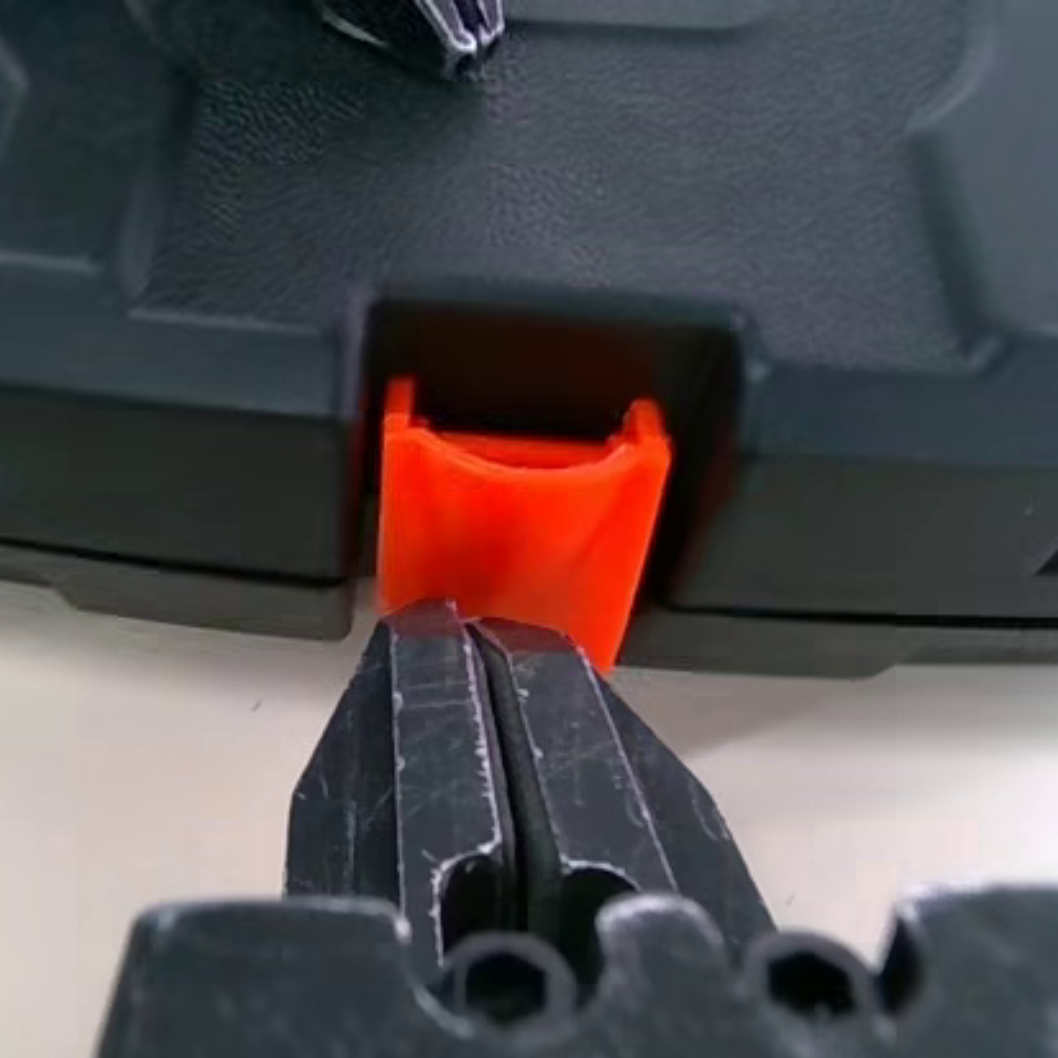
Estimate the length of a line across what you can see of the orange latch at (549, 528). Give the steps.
Physical size ≈ 2.5 cm
Opposite edges: (384, 514), (652, 537)
Size in the image = √((652 − 384)² + (537 − 514)²) = 269 px
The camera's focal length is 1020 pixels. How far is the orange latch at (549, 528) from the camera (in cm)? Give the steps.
Depth = focal length × physical size / size in the image = 1020 × 2.5 / 269 = 9.5 cm
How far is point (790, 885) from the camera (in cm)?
12.9
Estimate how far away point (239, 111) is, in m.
0.10
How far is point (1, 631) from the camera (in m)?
0.14
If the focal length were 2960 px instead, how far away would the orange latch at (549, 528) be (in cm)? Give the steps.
Depth = focal length × physical size / size in the image = 2960 × 2.5 / 269 = 27.5 cm
